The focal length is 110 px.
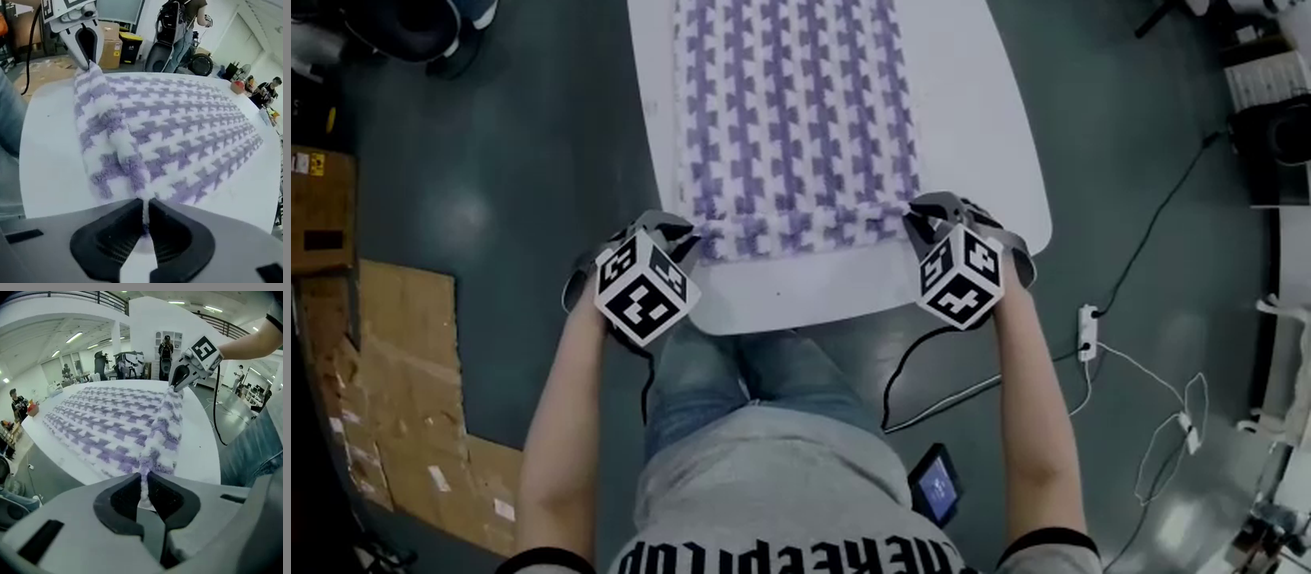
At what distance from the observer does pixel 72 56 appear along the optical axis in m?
0.18

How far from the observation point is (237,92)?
0.58 metres

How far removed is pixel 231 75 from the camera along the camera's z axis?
11.313 feet

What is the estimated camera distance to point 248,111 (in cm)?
47.2

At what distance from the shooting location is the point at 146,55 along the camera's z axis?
2.37 metres

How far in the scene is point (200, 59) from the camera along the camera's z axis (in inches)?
70.89

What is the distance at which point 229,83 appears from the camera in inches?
25.85

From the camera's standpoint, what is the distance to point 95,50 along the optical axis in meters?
0.21
